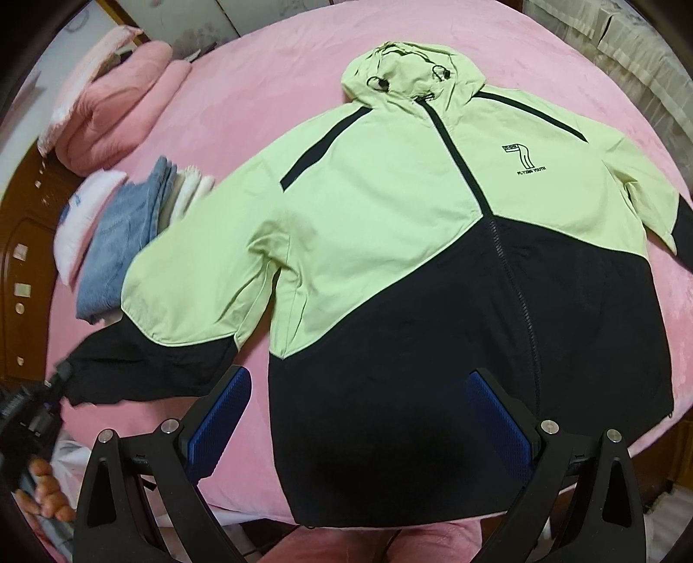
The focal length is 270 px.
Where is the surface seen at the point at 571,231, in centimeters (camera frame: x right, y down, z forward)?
(36.1, -9.3, 31.4)

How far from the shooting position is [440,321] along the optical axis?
1.140 feet

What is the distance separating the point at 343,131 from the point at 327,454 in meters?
0.595

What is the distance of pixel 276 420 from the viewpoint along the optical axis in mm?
381

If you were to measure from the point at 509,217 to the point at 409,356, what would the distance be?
0.266 metres

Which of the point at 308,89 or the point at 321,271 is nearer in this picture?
the point at 321,271

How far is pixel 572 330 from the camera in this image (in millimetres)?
279

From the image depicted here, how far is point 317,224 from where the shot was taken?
42.7 centimetres

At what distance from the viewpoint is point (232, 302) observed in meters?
0.410

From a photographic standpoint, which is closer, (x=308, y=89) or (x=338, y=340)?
(x=338, y=340)

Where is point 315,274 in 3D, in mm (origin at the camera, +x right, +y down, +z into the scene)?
(-54, -23, 419)

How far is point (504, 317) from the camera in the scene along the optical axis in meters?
0.319

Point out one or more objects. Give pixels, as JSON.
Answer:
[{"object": "pink bed", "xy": [269, 78]}]

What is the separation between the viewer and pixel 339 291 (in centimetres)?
40.3

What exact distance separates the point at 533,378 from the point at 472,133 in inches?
17.45

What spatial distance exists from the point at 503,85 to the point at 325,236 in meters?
0.568

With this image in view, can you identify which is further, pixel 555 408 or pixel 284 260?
pixel 284 260

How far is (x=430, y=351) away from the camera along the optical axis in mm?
342
